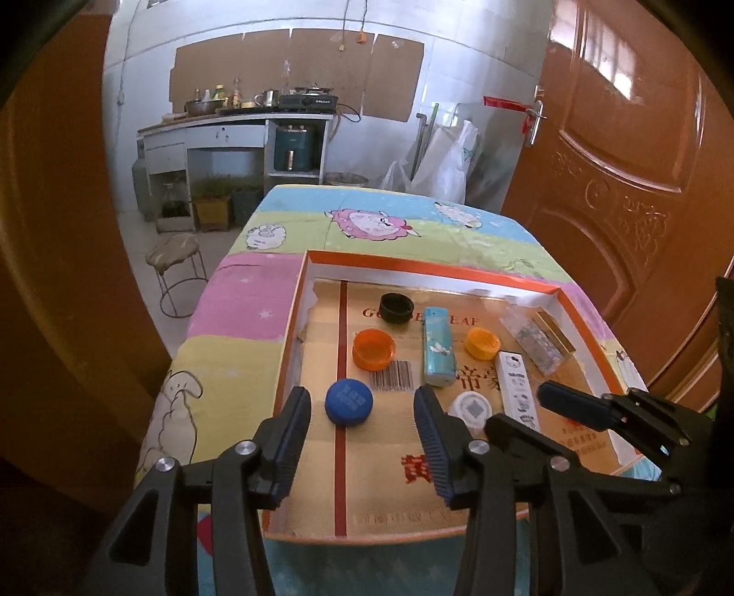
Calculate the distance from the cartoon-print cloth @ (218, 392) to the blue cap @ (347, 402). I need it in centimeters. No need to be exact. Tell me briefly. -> Close to 9 centimeters.
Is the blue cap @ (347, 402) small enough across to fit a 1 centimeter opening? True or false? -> False
